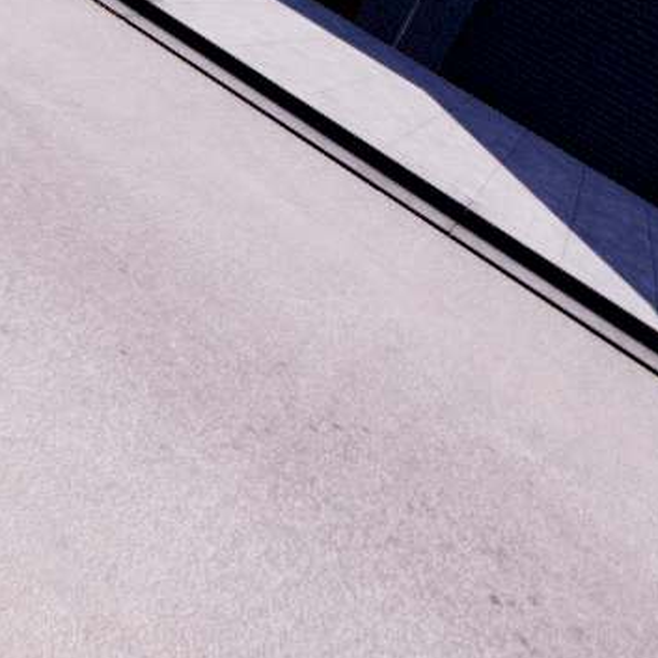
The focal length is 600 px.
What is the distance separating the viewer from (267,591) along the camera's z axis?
3.13 metres

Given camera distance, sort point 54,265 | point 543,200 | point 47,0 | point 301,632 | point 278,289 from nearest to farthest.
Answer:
point 301,632 → point 54,265 → point 278,289 → point 47,0 → point 543,200

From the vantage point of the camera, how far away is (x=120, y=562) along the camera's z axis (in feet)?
9.55

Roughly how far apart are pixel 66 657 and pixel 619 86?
38.6 ft

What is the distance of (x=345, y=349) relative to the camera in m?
4.61

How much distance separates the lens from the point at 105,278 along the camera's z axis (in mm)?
4020

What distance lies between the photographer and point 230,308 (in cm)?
436

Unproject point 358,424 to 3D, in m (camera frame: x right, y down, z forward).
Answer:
(0.20, 0.59, 4.15)

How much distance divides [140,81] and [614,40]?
8.72m

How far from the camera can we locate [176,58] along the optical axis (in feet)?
23.2

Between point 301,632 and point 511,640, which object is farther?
point 511,640

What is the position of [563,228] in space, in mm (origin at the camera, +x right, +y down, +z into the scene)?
(3138, -1387, 7863)

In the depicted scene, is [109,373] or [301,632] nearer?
[301,632]

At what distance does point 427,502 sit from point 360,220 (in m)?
3.11

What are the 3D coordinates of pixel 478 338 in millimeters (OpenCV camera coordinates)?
(1358, 40, 5532)

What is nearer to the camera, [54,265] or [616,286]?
[54,265]

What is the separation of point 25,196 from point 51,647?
2.95 meters

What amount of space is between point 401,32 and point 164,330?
31.9ft

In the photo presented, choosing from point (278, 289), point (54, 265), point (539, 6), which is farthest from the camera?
point (539, 6)

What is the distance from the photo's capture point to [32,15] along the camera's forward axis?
6.21 metres

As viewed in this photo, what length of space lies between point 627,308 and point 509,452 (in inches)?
124

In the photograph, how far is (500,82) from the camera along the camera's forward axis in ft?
37.2

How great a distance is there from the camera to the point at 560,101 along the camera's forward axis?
11077 mm
